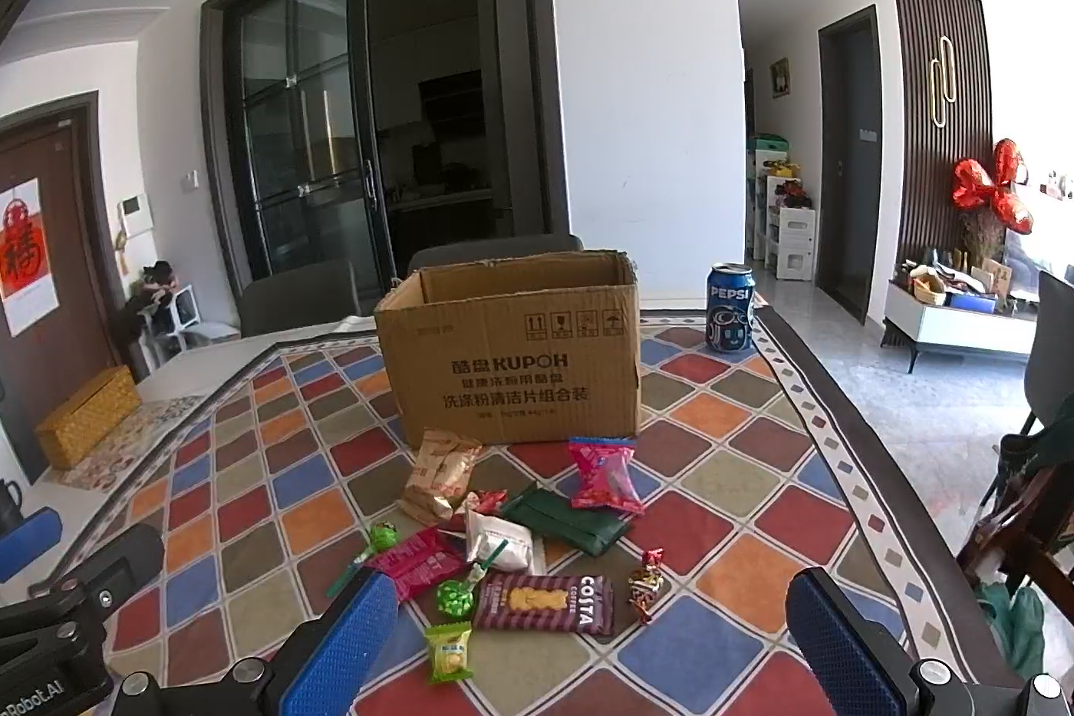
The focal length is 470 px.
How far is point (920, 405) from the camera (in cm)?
180.7
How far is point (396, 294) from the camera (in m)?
0.423
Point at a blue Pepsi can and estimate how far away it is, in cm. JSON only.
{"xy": [732, 286], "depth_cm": 55.2}
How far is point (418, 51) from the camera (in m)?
2.591
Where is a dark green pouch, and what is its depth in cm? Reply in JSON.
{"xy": [545, 511], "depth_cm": 34.8}
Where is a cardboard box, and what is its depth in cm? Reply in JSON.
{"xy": [523, 348], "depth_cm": 39.3}
